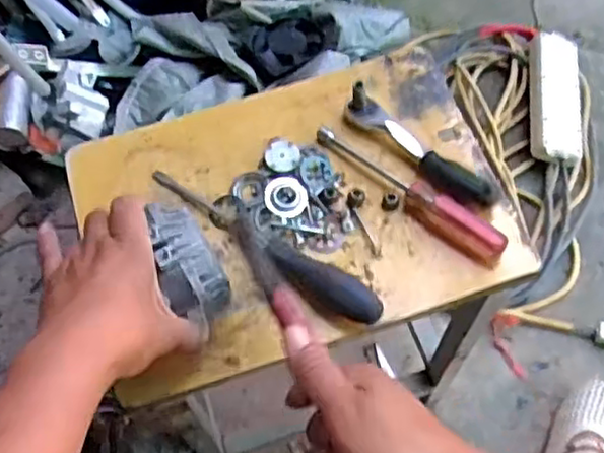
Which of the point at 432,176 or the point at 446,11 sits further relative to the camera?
the point at 446,11

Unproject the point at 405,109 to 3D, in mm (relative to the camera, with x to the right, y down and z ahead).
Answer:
(89, -101, 605)

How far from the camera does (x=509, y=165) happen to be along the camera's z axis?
108.7cm

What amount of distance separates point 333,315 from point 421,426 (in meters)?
0.15

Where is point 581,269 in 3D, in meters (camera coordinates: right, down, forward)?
(0.410, 0.063, 1.036)

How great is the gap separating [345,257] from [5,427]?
28.8cm

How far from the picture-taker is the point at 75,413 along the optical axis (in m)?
0.34

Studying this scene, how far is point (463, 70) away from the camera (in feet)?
3.75

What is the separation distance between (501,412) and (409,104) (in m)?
0.50

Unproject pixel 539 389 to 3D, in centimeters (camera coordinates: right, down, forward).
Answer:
(31.9, 21.9, 94.5)

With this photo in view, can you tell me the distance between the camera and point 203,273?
455 mm

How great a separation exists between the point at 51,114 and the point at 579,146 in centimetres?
79.1

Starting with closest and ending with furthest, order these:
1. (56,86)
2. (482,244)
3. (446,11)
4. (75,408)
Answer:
(75,408) → (482,244) → (56,86) → (446,11)

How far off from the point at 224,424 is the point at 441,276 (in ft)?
1.65

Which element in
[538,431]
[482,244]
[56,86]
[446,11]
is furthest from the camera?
[446,11]

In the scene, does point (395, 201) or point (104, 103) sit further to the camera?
point (104, 103)

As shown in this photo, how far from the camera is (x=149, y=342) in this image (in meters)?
0.41

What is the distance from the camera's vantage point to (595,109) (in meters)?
1.16

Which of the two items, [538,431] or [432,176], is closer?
[432,176]

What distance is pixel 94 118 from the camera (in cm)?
103.6

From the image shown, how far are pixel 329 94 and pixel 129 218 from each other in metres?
0.24

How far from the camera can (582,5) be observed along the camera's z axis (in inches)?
51.51

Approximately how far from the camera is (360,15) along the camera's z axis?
1125 millimetres
